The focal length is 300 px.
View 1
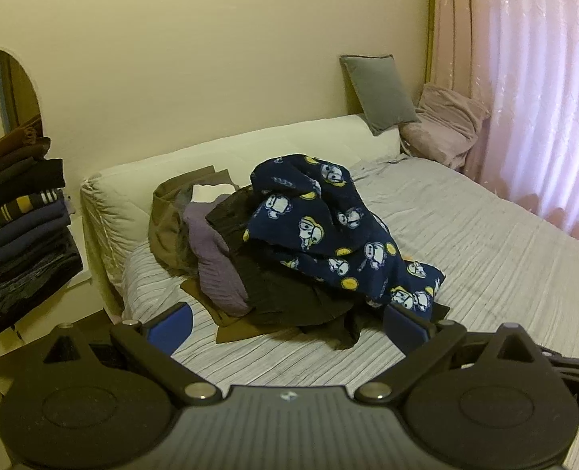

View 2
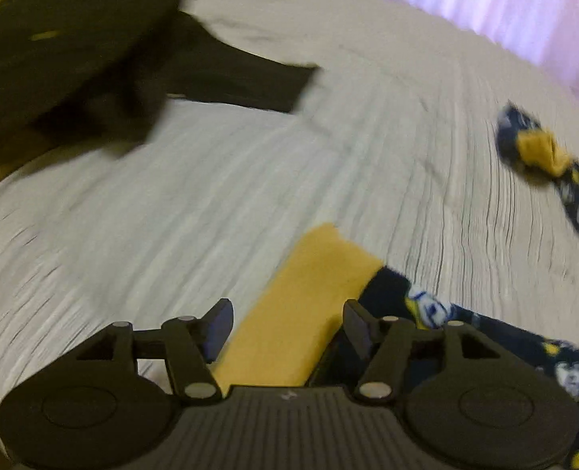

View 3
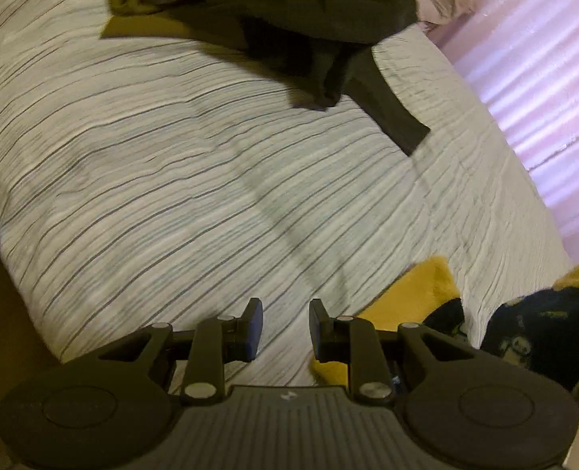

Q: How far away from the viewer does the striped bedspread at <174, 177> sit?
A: Somewhere near 0.222 m.
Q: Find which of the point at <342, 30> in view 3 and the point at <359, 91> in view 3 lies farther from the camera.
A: The point at <359, 91> in view 3 is further away.
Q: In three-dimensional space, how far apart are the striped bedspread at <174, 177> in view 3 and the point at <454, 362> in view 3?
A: Estimated: 0.220 m.
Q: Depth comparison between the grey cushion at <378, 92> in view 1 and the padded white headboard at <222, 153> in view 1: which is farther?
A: That would be the grey cushion.
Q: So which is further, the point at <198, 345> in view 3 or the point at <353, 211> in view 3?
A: I think the point at <353, 211> in view 3.
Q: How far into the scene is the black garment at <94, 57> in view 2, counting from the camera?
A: About 0.210 m from the camera.
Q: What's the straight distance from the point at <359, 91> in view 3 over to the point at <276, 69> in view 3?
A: It's about 0.180 m.
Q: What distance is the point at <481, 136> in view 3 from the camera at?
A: Close to 0.751 m.
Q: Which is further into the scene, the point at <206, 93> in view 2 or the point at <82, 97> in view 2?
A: the point at <206, 93> in view 2
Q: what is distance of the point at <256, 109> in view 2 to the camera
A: It's 0.359 m away.
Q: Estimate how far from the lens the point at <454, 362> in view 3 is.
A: It's about 0.065 m away.
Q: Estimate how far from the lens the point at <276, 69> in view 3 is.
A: Estimated at 0.329 m.
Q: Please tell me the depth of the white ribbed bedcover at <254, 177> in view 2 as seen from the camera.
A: 0.274 m, roughly.
